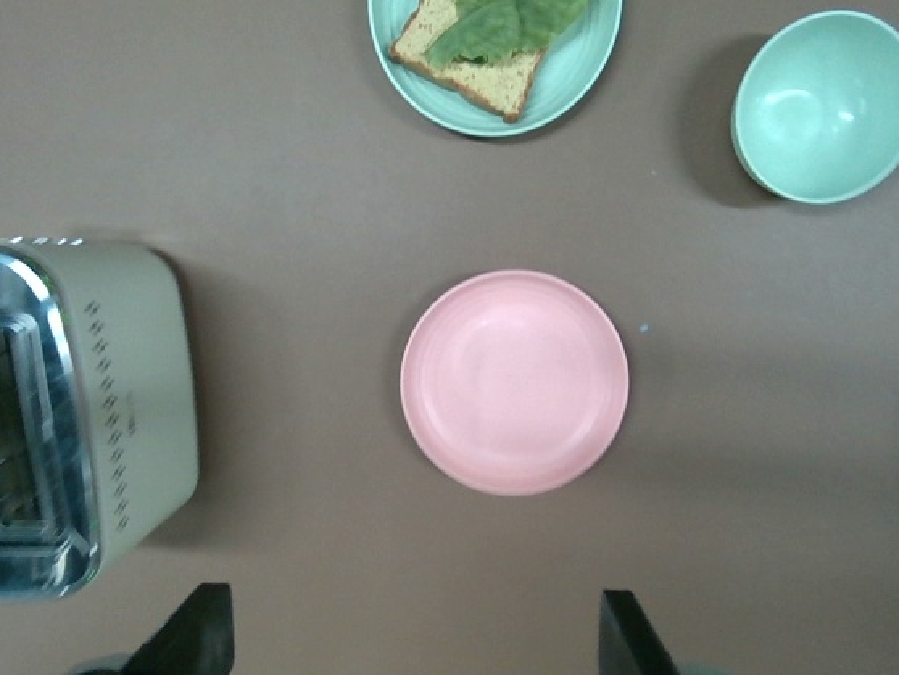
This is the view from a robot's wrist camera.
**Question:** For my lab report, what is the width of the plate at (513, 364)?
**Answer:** Around 202 mm

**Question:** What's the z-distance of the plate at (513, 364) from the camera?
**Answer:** Around 562 mm

